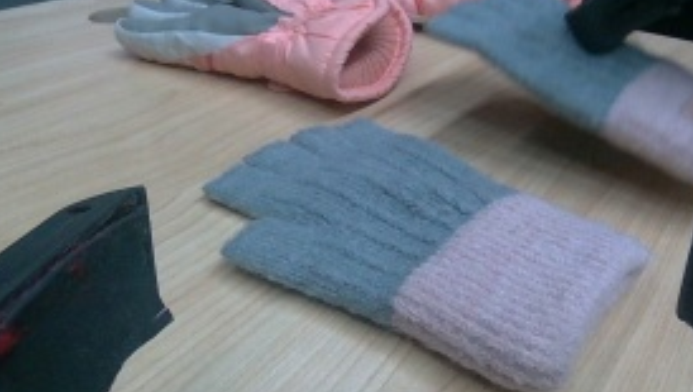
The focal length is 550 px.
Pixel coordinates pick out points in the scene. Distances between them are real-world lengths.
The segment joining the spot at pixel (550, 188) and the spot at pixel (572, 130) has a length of 0.064 metres.
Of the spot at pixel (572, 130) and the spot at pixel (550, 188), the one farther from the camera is the spot at pixel (572, 130).
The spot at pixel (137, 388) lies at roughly 0.155 metres from the camera.
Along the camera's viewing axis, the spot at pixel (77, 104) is 0.309 metres out.
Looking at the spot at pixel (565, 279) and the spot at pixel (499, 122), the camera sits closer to the spot at pixel (565, 279).
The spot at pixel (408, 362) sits 0.162 metres from the camera.
